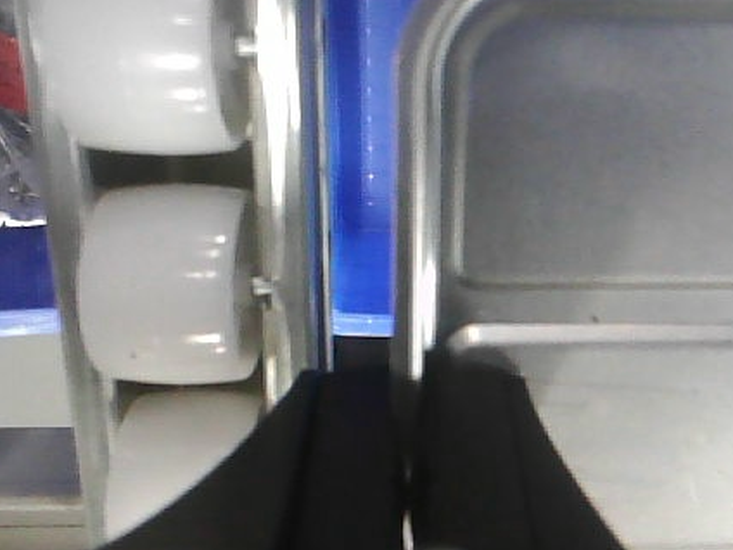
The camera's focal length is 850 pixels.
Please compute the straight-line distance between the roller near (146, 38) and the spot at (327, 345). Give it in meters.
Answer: 0.073 meters.
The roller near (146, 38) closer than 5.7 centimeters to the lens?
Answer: No.
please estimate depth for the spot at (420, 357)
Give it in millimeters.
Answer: 113 millimeters.
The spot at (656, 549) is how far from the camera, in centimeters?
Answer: 13.8 centimeters.
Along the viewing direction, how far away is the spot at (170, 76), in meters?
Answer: 0.122 meters.
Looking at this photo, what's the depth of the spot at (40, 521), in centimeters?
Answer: 18.9 centimeters.
